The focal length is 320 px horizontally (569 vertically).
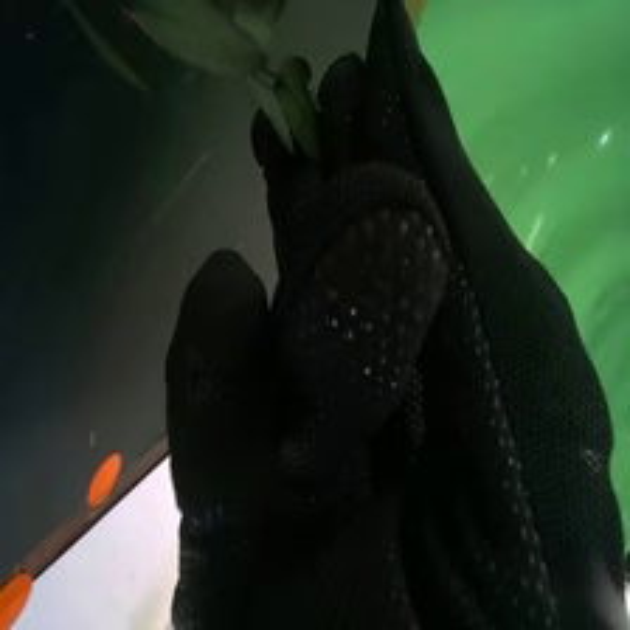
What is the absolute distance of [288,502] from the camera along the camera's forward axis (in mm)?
63
